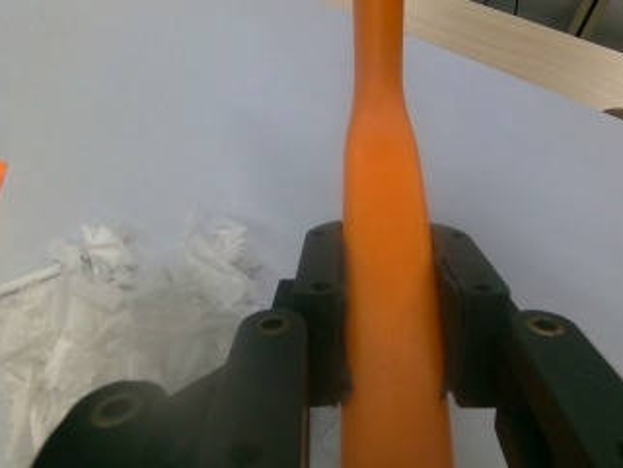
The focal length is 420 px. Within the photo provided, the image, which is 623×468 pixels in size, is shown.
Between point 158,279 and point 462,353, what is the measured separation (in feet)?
0.459

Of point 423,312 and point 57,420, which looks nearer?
point 423,312

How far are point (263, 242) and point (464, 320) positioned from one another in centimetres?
12.5

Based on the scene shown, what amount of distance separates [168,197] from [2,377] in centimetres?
9.3

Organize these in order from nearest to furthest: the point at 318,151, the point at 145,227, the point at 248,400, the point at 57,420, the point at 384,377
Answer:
1. the point at 248,400
2. the point at 384,377
3. the point at 57,420
4. the point at 145,227
5. the point at 318,151

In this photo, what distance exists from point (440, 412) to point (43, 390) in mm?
146

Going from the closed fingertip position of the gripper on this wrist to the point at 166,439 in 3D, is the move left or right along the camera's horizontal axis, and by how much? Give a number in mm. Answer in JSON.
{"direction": "left", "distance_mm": 38}

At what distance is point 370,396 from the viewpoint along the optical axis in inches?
3.07

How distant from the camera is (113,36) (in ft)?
0.916

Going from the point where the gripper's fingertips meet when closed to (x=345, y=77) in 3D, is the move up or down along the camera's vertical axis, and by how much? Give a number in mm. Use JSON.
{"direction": "up", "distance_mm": 99}

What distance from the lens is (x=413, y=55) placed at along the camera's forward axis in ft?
0.847

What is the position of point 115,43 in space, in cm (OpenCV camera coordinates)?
(-12.1, -11.9, 27.4)

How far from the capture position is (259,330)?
71 mm

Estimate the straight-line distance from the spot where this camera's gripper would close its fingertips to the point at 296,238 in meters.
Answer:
0.082

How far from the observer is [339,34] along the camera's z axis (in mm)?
271

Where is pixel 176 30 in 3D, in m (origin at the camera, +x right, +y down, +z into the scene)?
(-0.086, -0.131, 0.280)

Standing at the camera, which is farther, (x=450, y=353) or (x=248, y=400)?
(x=450, y=353)

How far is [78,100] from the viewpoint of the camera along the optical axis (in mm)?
247

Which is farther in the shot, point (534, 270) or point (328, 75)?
point (328, 75)

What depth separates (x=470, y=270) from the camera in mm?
82

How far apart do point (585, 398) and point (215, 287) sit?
0.485 ft

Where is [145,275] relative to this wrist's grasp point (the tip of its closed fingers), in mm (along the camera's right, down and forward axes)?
(-88, 11, 72)

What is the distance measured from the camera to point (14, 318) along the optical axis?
0.575ft

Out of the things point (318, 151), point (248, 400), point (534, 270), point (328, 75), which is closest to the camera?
point (248, 400)

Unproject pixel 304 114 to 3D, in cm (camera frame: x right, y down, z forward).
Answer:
(-0.3, -6.6, 23.3)

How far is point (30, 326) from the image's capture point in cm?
17.3

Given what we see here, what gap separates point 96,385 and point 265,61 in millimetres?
194
